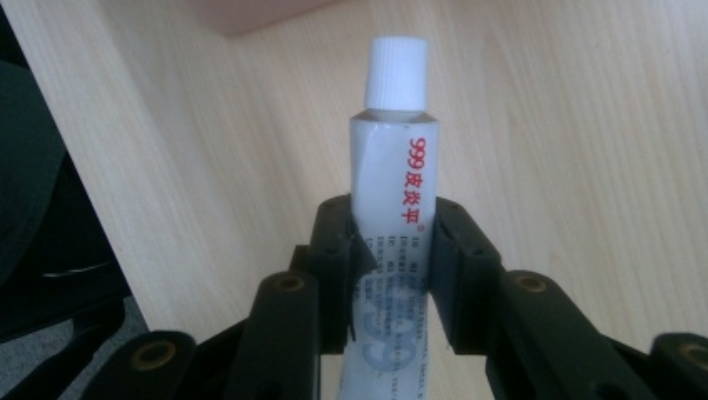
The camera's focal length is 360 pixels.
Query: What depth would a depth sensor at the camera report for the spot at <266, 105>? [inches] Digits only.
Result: 8.4
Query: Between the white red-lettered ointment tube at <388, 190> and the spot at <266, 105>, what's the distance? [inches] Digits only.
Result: 5.9
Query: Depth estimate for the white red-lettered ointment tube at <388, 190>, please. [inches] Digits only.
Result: 3.4
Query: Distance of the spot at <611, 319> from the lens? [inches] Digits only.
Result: 9.8
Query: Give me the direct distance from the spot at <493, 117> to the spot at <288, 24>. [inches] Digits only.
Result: 5.4
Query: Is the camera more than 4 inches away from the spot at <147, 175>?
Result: yes
